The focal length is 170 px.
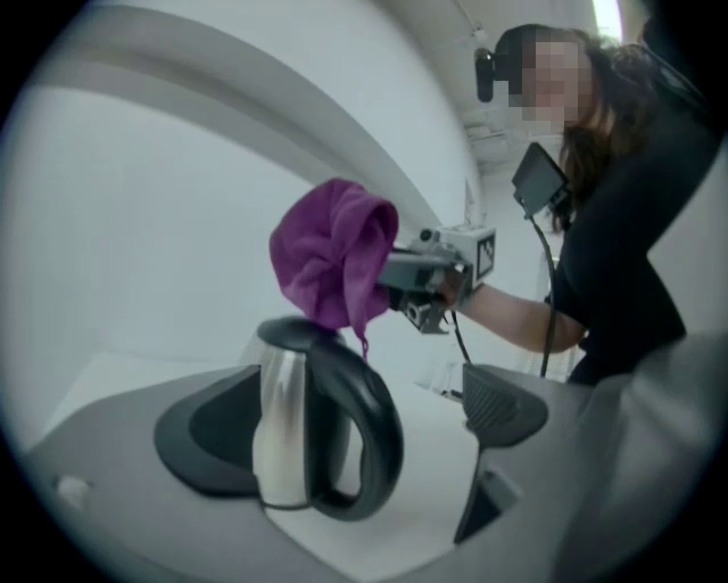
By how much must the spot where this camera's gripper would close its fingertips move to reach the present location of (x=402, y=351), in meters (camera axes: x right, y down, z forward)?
(0.201, 0.282, 0.763)

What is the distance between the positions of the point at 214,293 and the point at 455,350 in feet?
5.27

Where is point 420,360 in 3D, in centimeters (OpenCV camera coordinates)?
(38.9, 48.9, 108.2)

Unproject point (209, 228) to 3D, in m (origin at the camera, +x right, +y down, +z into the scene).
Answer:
(-0.305, -0.120, 0.263)

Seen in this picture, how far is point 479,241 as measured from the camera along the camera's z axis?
0.529 feet

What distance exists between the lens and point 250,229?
0.32 m

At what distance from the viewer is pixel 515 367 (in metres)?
1.03

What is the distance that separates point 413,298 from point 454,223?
0.84 meters

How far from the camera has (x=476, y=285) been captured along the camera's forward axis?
0.18 meters

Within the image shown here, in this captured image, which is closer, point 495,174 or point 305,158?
point 305,158

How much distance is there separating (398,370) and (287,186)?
94.6cm

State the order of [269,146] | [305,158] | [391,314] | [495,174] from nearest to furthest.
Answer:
[269,146] < [305,158] < [391,314] < [495,174]

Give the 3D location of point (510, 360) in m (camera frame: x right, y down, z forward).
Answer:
(1.184, 0.579, 1.070)

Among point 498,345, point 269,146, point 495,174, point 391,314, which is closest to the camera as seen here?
point 269,146

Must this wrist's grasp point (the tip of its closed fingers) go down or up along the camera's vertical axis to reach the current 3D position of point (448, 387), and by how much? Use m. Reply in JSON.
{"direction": "down", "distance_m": 0.787}

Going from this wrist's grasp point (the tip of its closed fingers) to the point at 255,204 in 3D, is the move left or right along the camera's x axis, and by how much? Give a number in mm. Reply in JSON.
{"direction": "left", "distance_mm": 245}

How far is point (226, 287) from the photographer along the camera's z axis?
30.7 centimetres

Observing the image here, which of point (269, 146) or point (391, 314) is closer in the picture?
point (269, 146)

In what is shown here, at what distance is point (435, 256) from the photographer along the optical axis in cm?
17.7

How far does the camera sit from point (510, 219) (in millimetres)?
1324

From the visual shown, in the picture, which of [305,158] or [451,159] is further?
[451,159]

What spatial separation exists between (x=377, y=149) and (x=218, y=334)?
584 mm

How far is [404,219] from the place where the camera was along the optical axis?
71.3cm

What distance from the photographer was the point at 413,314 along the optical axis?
20.8 cm

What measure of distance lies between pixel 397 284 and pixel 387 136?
1.508ft

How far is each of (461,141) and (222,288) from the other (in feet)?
5.38

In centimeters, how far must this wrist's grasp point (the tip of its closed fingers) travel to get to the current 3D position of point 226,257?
36.5
